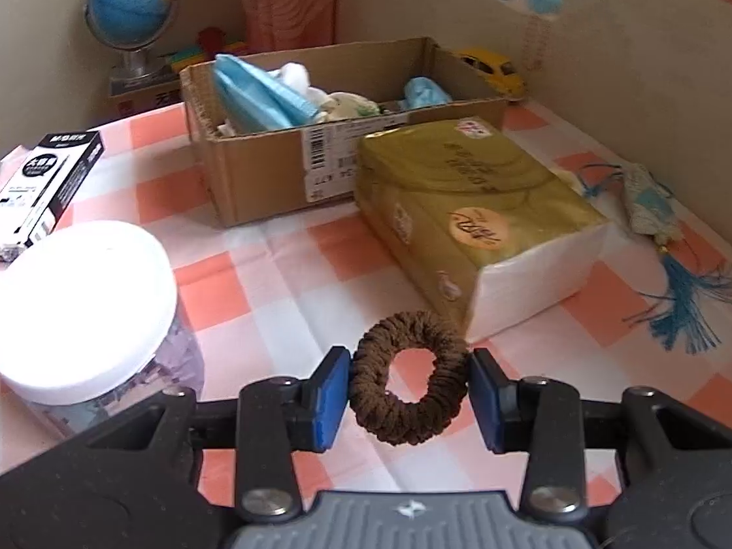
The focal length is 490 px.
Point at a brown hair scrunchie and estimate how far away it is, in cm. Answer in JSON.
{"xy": [396, 421], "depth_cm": 13.6}
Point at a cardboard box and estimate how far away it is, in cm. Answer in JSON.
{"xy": [265, 174], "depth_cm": 29.8}
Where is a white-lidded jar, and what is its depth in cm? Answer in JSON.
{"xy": [87, 330], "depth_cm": 16.4}
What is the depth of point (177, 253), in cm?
29.5
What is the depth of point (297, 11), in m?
0.828
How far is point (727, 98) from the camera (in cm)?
33.0
